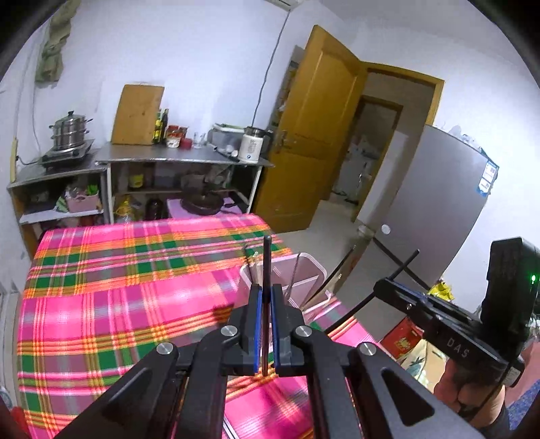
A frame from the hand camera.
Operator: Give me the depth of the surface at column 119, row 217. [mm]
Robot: About 1141 mm.
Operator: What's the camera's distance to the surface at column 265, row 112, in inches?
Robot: The camera is 63.4 in from the surface at column 265, row 112.
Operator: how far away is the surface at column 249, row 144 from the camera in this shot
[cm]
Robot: Looks like 126.0 cm.
